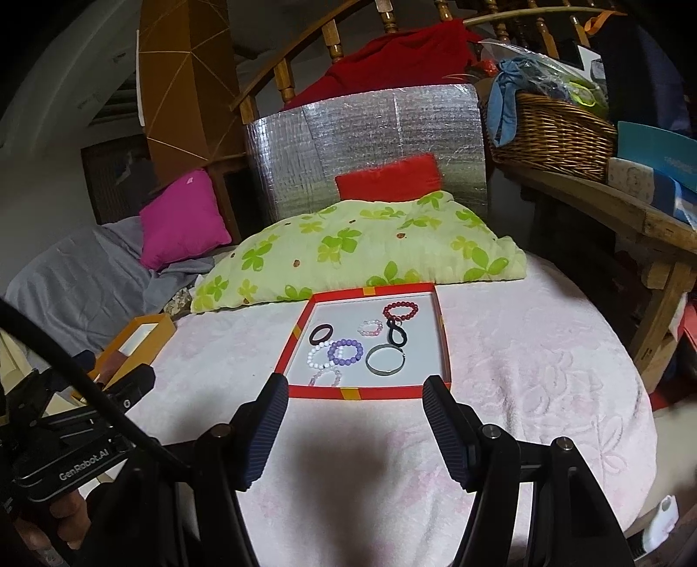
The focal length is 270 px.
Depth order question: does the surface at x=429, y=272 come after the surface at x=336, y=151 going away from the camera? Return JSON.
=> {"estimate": false}
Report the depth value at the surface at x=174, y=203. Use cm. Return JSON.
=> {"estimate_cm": 82.0}
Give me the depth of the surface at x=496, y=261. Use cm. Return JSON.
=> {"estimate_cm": 52.7}
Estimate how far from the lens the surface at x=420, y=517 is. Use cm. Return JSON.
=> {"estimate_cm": 21.5}
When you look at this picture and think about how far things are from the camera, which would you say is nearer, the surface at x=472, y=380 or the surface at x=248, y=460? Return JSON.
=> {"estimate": "surface at x=248, y=460"}
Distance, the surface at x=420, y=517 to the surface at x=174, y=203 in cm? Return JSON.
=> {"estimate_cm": 116.7}
